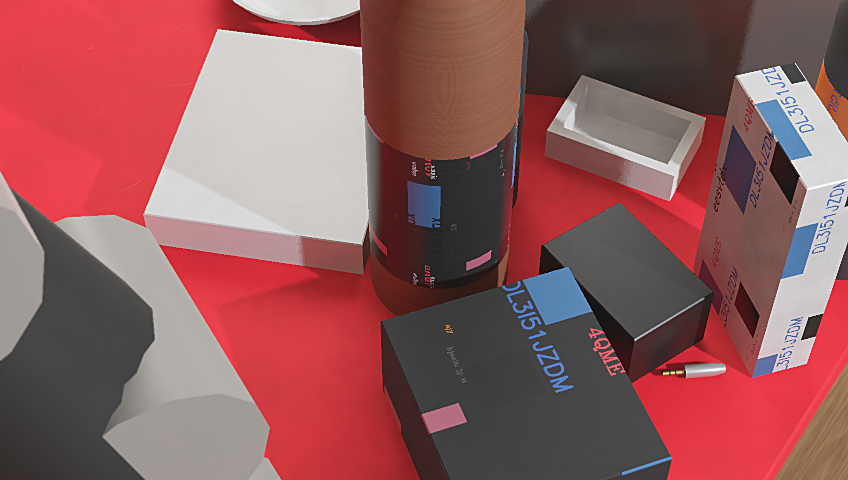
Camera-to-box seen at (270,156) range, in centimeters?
100.4 cm
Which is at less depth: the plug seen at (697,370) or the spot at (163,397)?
the spot at (163,397)
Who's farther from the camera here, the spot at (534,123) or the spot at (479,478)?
the spot at (534,123)
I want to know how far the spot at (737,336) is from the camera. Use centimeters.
93.4 cm
